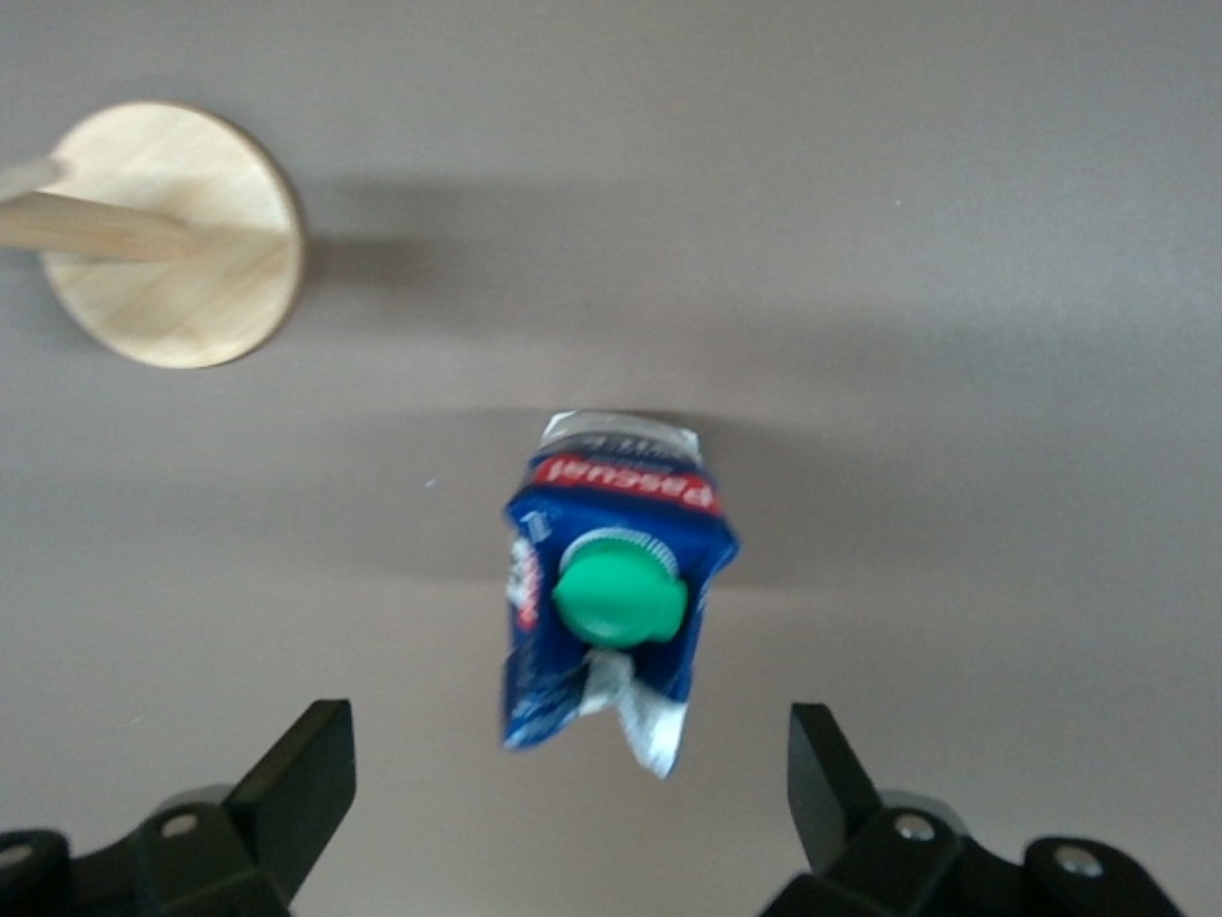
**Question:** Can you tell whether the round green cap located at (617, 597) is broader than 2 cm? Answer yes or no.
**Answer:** yes

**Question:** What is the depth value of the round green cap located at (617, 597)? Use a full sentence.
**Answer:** From the lens, the round green cap located at (617, 597) is about 20 cm away.

